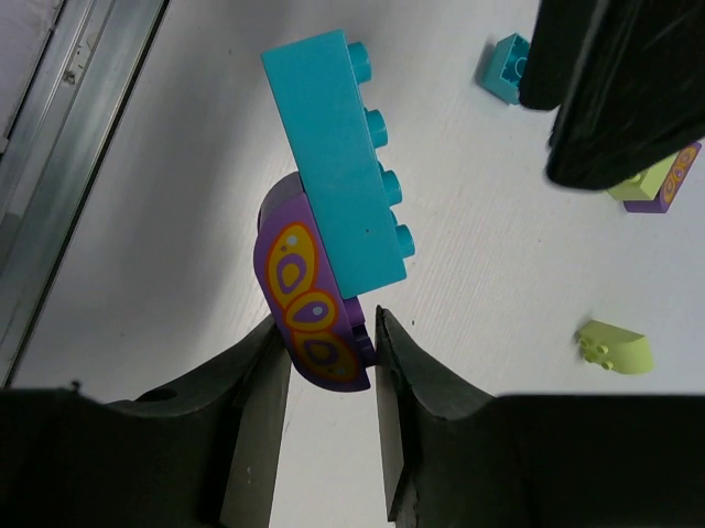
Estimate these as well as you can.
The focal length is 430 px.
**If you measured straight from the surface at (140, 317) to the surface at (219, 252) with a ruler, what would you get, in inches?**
2

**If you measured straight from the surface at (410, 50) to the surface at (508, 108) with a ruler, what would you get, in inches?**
3

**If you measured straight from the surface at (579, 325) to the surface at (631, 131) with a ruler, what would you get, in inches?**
13

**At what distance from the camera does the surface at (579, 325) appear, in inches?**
14

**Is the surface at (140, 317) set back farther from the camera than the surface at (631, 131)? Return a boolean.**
true

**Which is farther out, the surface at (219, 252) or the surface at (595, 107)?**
surface at (219, 252)

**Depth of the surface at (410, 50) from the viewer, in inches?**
11

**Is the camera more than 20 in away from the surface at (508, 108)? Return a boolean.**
false

